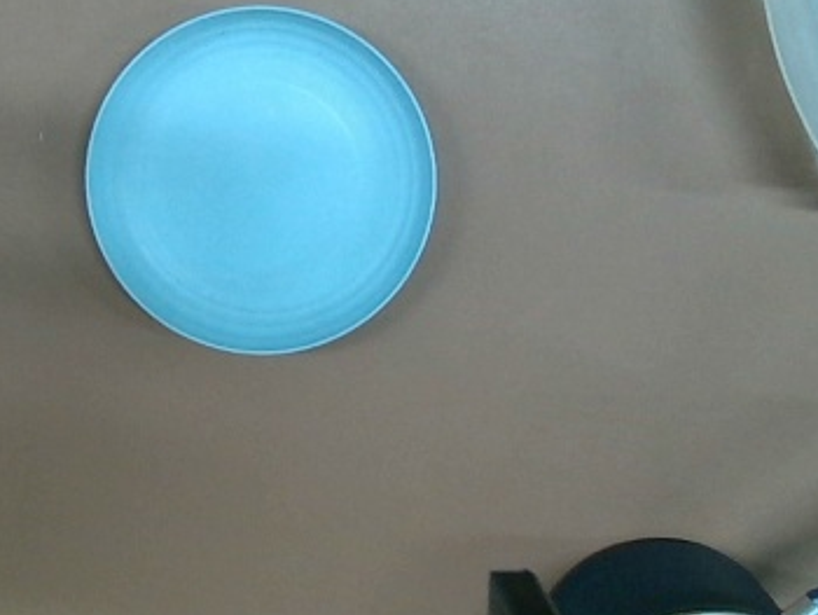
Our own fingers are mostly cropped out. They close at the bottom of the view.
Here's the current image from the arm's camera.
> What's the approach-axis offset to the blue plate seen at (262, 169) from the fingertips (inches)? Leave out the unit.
14.8
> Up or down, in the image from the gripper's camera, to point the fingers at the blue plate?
up
